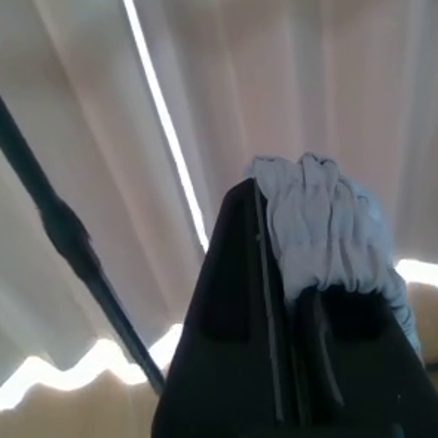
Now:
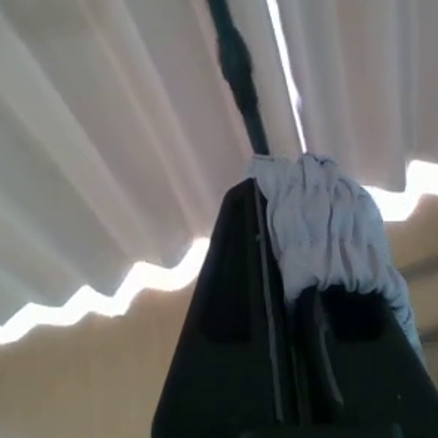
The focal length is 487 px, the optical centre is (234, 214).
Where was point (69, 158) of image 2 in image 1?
out of view
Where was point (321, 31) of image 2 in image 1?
[225, 156]
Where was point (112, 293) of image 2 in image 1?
out of view
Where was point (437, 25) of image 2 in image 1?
[349, 159]
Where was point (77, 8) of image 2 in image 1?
out of view
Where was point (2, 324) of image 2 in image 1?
out of view
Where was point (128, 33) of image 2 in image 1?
hidden
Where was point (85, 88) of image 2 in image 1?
out of view
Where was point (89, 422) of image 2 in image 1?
out of view
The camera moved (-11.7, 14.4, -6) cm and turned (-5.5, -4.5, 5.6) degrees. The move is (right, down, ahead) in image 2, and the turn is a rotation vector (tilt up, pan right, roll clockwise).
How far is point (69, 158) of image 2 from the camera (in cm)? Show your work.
Match in image 1: out of view, so can't triangulate
Depth ≈ 96.7 cm
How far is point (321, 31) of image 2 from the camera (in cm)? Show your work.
Match in image 1: (225, 156)
Lens distortion: small
With the camera's turn undone = (225, 156) rotated by (5.5, 4.5, -5.6) degrees = (255, 107)
Shift in y = 107 − 31 = 76 px
Pixels from centre = 107 − 214 = -107 px
Depth = (focal length × move down − pixels from centre × move ahead) / shift = (487 × 14.4 − (-107) × (-6)) / 76 = (7012.8 − 642) / 76 = 6370.8 / 76 = 83.8 cm
